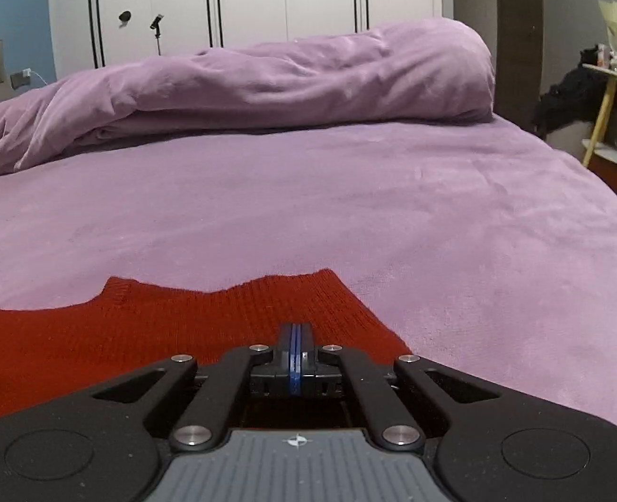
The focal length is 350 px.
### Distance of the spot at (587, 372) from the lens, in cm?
13.1 centimetres

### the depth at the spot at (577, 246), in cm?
22.0 centimetres

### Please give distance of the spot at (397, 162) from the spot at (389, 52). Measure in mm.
332 millimetres

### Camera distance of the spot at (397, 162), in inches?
15.2 inches

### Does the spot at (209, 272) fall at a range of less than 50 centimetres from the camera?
yes

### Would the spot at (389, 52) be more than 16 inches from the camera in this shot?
yes

